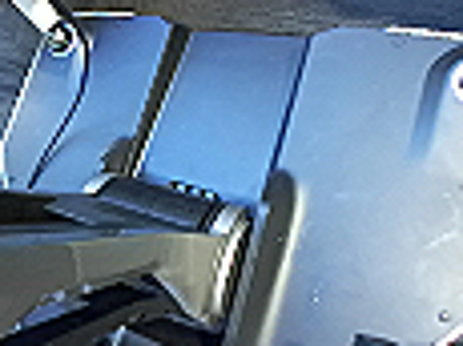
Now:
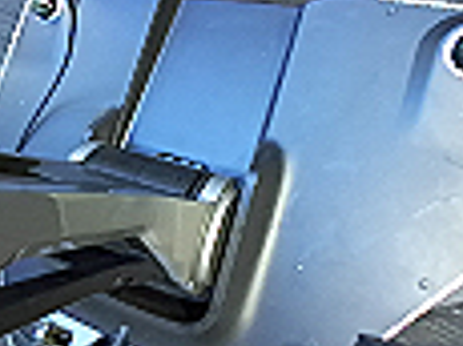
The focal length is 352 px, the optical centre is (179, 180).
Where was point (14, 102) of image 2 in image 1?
[29, 131]
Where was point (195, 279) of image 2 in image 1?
[210, 311]
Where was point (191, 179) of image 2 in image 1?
[203, 210]
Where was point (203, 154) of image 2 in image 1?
[214, 183]
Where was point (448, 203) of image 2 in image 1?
out of view
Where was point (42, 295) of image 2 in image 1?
[57, 340]
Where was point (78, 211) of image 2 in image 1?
[93, 256]
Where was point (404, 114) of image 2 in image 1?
[415, 143]
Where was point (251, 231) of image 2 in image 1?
[263, 263]
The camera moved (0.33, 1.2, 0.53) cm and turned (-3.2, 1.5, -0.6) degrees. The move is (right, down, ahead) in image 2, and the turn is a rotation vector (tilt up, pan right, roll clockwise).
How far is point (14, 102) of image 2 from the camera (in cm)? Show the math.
Same point in image 1: (29, 131)
Lens distortion: small
Corrected for the turn = (29, 131) rotated by (3.2, -1.5, 0.6) degrees = (17, 108)
Shift in y = 108 - 102 = 6 px, too small to triangulate
Depth ~ 53.2 cm
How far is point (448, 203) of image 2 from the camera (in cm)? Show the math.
Same point in image 1: out of view, so can't triangulate
Depth ~ 34.1 cm
